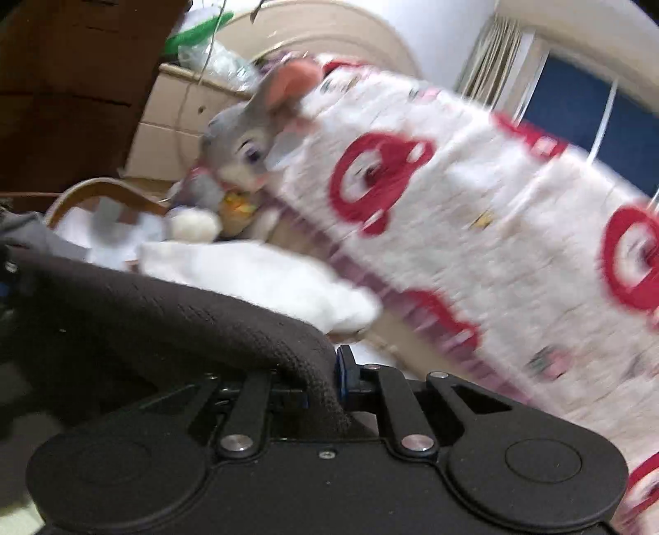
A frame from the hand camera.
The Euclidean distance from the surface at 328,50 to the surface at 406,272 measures 118.6 cm.
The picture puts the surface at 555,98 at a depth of 167.0 cm.
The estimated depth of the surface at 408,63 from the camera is 142.3 cm.
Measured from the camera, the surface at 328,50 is 110.2 cm away.
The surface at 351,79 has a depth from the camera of 67.6 cm.
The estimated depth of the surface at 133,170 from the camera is 70.8 cm.
